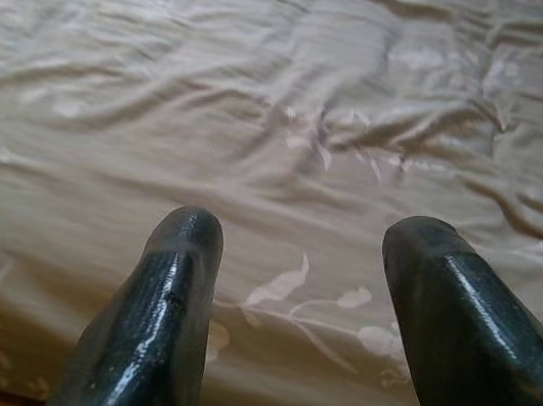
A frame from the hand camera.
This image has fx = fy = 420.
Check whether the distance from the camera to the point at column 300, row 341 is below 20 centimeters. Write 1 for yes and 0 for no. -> 0
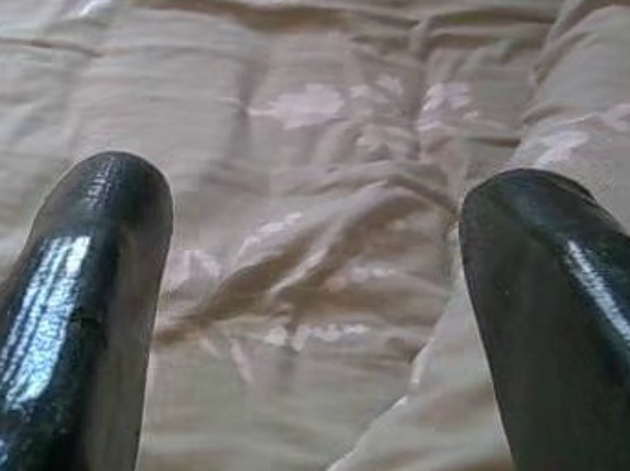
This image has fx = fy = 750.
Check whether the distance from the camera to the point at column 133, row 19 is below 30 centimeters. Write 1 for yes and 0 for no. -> 0
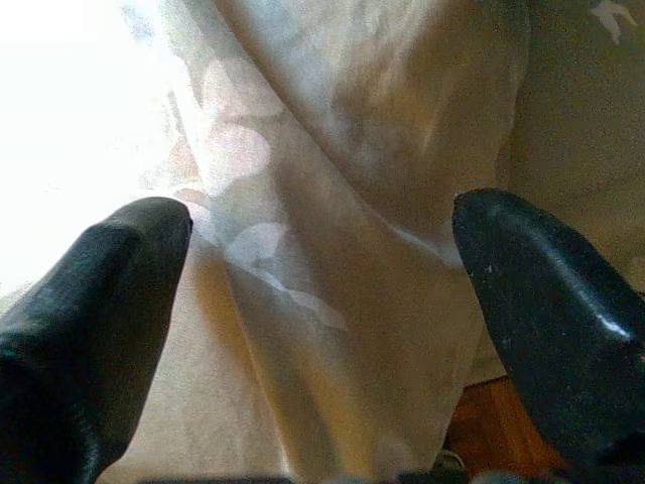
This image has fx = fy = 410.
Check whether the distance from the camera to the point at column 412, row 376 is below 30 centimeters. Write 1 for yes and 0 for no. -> 1
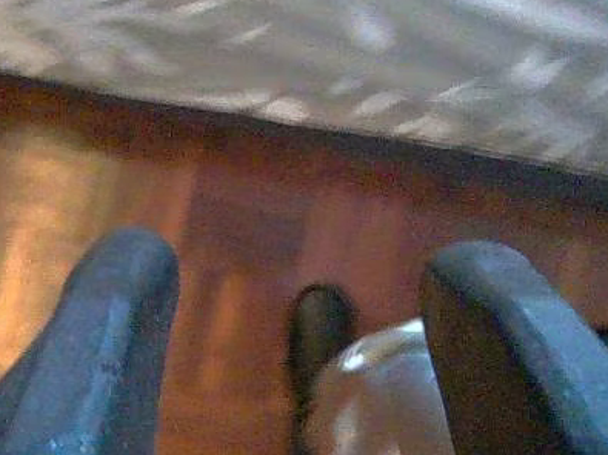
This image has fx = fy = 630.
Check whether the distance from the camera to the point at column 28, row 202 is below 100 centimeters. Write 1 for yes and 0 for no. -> 1
